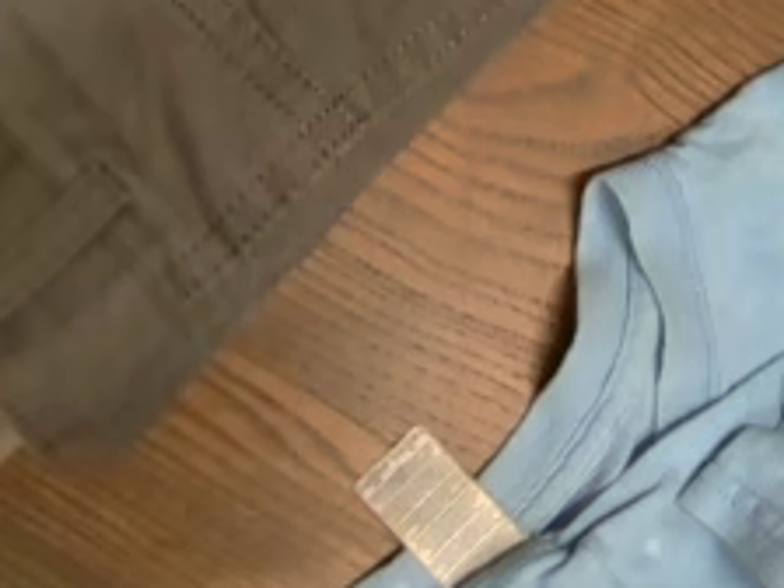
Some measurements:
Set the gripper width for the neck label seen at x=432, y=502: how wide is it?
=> 1.1 in
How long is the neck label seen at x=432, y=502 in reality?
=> 1.6 in
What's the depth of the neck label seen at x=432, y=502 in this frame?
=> 12.6 in
